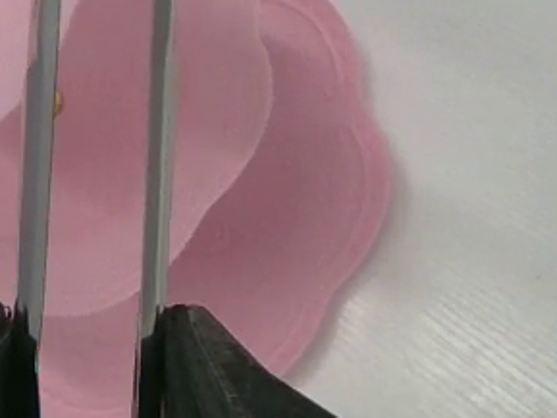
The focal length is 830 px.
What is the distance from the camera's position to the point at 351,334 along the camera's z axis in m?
0.399

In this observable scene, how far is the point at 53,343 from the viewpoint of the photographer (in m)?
0.420

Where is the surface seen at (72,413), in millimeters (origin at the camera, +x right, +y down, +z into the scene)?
(-103, 103, 406)

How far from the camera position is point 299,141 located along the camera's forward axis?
0.420 m

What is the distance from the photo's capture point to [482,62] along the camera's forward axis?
1.377 ft

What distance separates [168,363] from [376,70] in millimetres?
333

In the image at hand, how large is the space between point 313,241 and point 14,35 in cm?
20.6

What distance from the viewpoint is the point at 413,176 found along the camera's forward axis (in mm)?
413

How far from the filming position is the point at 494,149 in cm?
40.9

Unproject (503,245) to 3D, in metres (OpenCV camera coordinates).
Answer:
(0.097, 0.016, 0.396)

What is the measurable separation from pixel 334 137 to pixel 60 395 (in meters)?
0.187

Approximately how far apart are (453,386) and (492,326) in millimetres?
31

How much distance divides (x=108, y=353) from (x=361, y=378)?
123 mm

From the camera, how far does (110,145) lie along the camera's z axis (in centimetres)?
33.2

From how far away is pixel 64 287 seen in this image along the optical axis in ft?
0.995

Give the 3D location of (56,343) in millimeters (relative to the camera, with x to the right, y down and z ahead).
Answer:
(-115, 70, 419)

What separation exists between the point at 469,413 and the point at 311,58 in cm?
18.3

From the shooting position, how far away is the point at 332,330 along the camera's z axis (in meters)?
0.401
